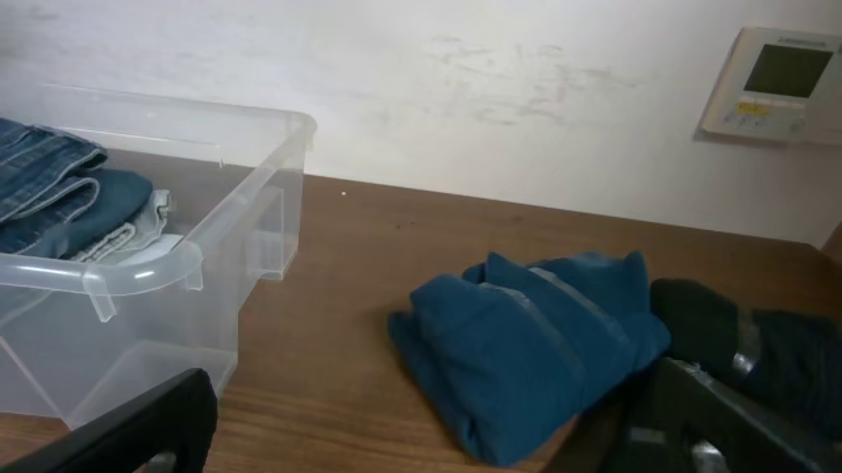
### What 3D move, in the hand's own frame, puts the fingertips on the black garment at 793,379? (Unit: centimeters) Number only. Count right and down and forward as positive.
28.6, 16.3, 17.8

